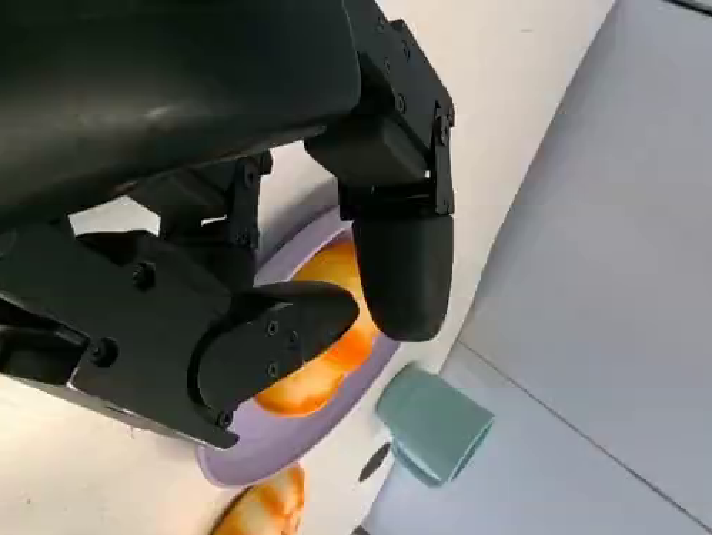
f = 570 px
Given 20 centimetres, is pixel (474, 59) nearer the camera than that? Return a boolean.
False
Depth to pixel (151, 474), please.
30.6 centimetres
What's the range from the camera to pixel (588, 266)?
50.4 centimetres
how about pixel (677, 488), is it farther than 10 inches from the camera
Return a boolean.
True
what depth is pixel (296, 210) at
26.9 centimetres
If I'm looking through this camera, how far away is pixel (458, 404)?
50.6 centimetres
